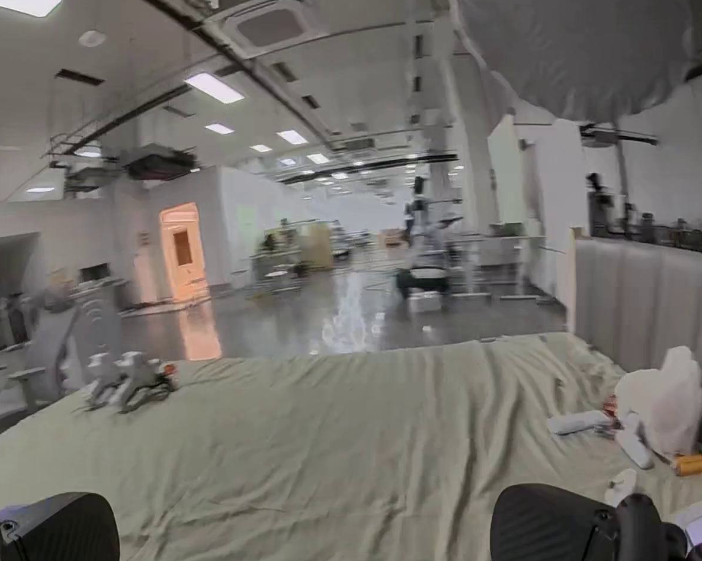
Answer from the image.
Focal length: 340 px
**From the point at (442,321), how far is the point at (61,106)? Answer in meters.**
8.20

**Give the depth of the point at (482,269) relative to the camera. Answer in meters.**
5.08

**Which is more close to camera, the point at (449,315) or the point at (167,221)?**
point at (449,315)

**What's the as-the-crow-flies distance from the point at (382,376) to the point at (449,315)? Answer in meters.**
2.57

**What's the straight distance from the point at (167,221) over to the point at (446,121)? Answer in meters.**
6.57

